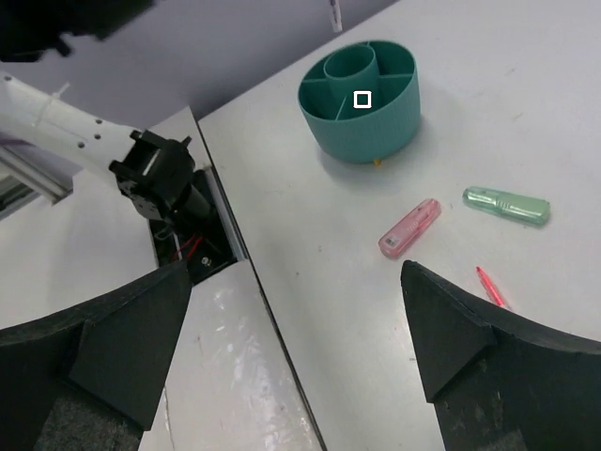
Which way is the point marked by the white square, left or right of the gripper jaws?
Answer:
right
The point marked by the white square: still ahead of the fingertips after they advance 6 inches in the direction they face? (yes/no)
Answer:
Yes
